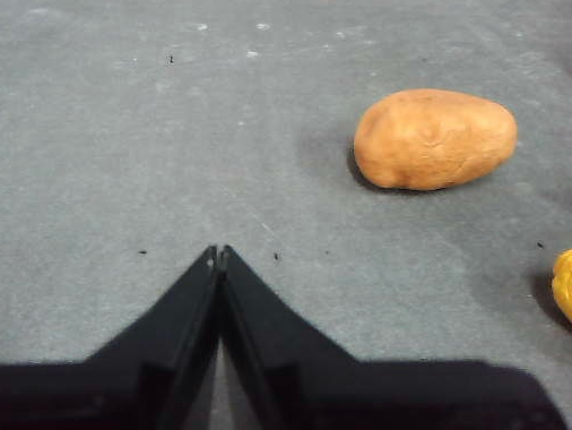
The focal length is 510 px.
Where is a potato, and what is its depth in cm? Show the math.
Location: (422, 138)
Edge pixels: (435, 89), (435, 189)
Size in pixels = 189 − 89 = 100 px
True size ≈ 6.0 cm
Depth = focal length × true size ÷ size in pixels = 510 × 6.0 ÷ 100 = 30.6 cm
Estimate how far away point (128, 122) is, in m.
0.39
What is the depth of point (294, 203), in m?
0.32
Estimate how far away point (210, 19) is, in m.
0.56
